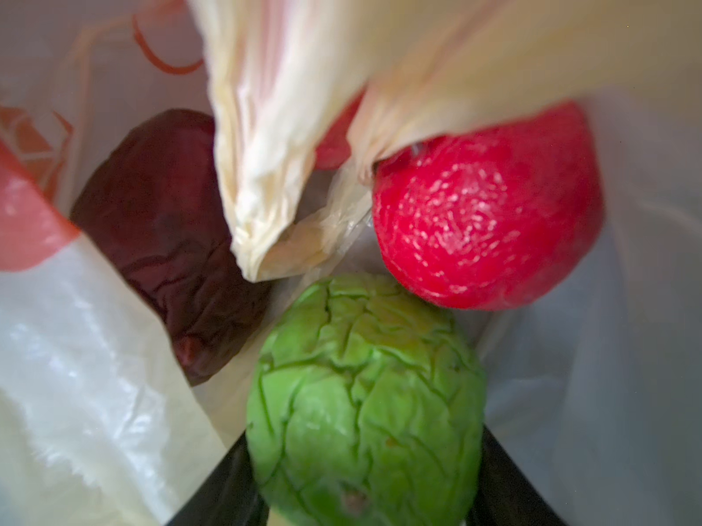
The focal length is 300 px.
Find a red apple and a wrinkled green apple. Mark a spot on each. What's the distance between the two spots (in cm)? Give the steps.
Red apple: pixel (488, 214), depth ≈ 6.3 cm
Wrinkled green apple: pixel (366, 387), depth ≈ 6.2 cm
Gap in the image plane ≈ 4.3 cm
Depth gap = 6.3 - 6.2 = 0.1 cm
Total distance = sqrt(gap in the image plane^2 + depth gap^2) = sqrt(4.3^2 + 0.1^2) = 4.3 cm
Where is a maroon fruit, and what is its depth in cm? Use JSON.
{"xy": [160, 237], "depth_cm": 8.8}
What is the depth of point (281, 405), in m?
0.063
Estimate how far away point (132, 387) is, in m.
0.068
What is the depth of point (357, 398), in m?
0.061
